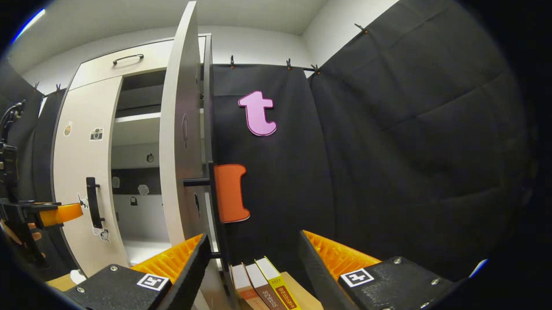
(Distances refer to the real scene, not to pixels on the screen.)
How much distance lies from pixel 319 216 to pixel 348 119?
0.513 meters

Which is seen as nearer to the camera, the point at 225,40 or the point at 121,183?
the point at 121,183

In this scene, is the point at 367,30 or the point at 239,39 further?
the point at 239,39

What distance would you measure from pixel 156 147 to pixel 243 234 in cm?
52.7

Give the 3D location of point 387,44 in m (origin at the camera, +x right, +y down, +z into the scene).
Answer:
(0.478, -0.493, 0.518)

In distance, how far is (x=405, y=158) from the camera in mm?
541

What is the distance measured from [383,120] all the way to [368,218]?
44.1 centimetres

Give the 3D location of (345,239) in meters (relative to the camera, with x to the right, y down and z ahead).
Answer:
(0.339, 0.444, 0.739)

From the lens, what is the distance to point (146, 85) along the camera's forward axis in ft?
1.357

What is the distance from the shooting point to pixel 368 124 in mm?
687

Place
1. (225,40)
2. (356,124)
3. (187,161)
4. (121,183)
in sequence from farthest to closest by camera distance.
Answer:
(225,40), (356,124), (121,183), (187,161)

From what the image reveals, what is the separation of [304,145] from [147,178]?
0.684m

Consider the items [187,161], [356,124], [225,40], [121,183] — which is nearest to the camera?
[187,161]

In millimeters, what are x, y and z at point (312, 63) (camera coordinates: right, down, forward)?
(378, -984, 1554)

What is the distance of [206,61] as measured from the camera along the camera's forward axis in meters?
0.339

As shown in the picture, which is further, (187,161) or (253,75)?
(253,75)

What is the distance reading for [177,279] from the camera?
68 millimetres

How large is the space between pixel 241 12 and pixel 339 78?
4.533ft

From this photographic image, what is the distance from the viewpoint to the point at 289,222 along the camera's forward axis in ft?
2.460

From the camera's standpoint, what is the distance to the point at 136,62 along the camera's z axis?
0.335 metres

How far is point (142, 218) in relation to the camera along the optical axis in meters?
0.500

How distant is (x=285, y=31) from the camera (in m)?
1.622

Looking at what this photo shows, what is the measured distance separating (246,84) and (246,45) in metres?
0.933
